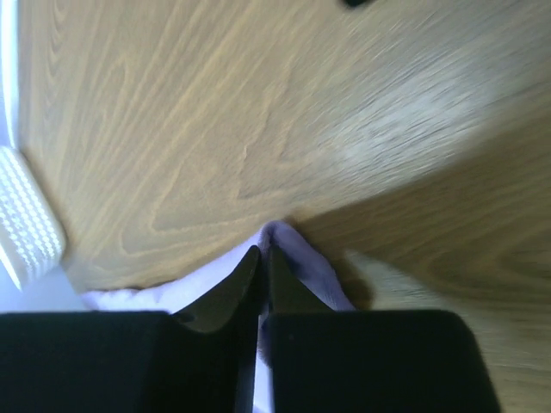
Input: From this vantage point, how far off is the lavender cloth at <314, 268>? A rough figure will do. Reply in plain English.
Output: The camera sees the lavender cloth at <314, 268> at a depth of 15cm.
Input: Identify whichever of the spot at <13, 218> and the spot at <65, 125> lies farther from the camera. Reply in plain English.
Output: Comparing how far the spot at <13, 218> and the spot at <65, 125> are from the camera, the farther is the spot at <13, 218>.
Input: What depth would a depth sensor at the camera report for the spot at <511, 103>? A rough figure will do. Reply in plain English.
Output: The camera's distance to the spot at <511, 103> comes out to 8cm.
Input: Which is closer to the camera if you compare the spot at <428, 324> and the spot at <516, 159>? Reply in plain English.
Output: Looking at the spot at <428, 324> and the spot at <516, 159>, what sits nearer the lens is the spot at <428, 324>.
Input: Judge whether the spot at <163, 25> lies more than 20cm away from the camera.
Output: No.
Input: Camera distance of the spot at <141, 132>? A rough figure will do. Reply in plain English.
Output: The depth of the spot at <141, 132> is 23cm.
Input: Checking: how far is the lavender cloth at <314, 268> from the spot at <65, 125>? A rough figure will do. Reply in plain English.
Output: The direct distance between the lavender cloth at <314, 268> and the spot at <65, 125> works out to 31cm.
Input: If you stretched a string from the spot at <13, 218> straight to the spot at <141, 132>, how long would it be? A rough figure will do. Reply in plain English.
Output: Straight-line distance, the spot at <13, 218> to the spot at <141, 132>: 40cm.
